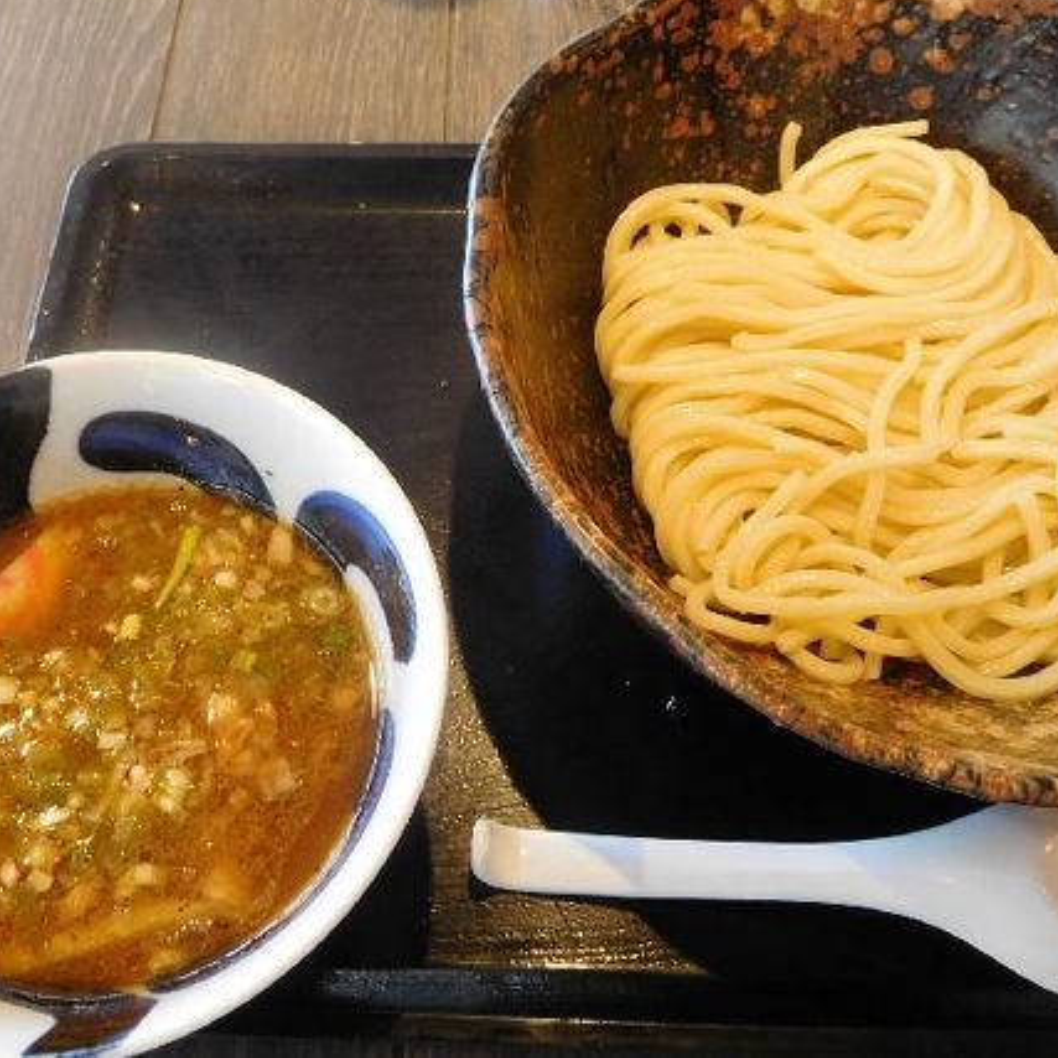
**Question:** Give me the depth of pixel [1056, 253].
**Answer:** 46.2cm

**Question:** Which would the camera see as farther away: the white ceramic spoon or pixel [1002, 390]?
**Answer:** Pixel [1002, 390]

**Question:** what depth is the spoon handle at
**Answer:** 35.4cm

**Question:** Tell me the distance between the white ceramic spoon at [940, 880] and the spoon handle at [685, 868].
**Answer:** 5.6cm

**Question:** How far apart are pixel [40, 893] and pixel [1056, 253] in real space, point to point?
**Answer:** 32.9cm

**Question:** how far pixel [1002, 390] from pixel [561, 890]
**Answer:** 18.3cm

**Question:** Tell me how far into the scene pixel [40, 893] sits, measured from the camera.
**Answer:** 33.0cm

